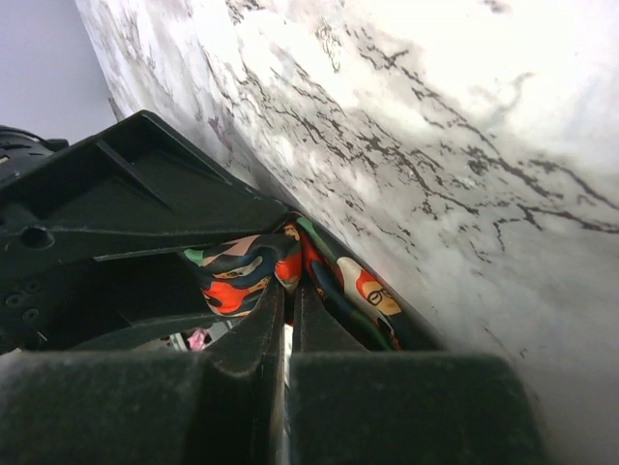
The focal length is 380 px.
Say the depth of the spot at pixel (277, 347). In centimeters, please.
8.1 centimeters
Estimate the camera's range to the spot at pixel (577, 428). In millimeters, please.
68 millimeters
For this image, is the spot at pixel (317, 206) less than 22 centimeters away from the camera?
yes
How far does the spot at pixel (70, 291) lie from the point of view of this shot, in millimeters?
162 millimeters
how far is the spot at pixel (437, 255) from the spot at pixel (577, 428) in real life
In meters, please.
0.039 meters
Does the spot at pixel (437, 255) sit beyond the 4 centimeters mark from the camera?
yes
